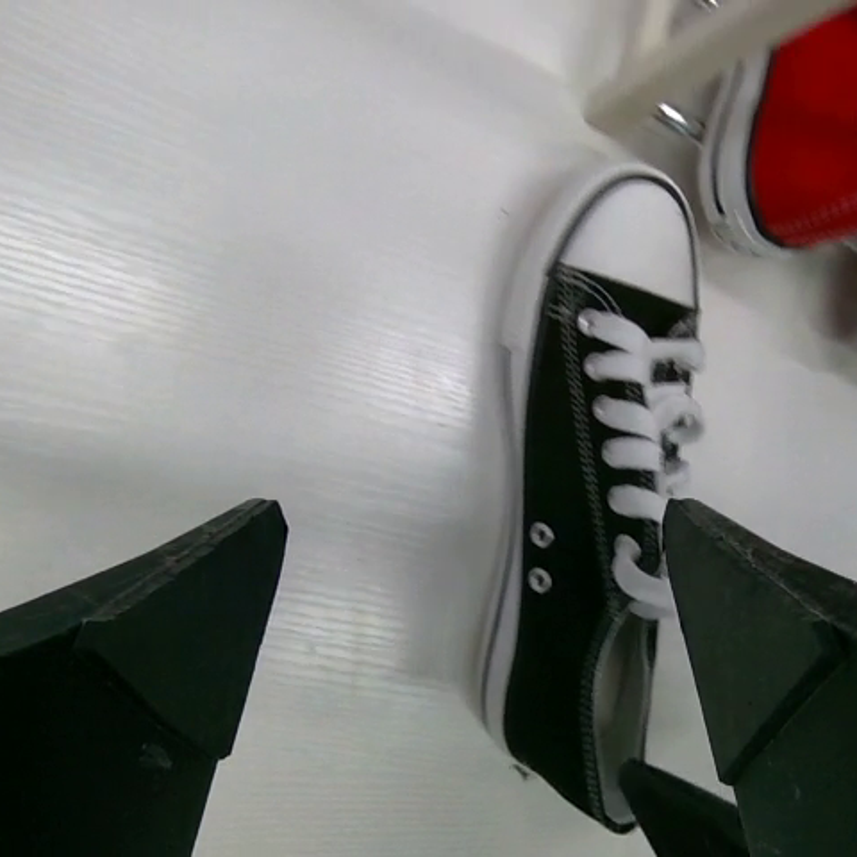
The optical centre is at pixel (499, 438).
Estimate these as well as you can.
Prompt: quick one: x, y, z of the white rubber sole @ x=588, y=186 from the camera in cm? axes x right, y down, z forward.
Response: [3.5, -9.8, 27.1]

